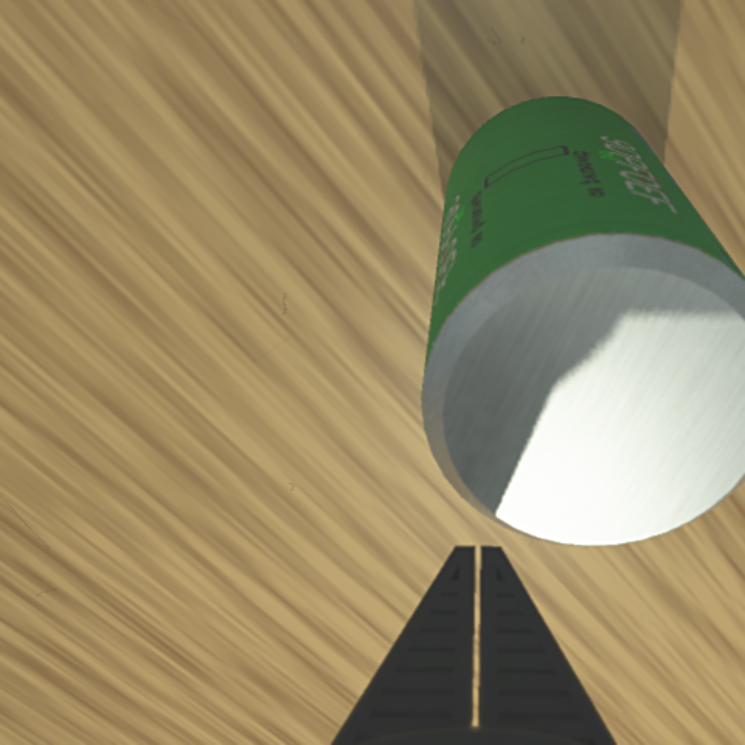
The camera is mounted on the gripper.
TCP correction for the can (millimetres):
19 right, 42 up
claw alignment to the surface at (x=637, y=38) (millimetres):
43 right, 73 up
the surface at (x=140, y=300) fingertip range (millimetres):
173
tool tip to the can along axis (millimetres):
11
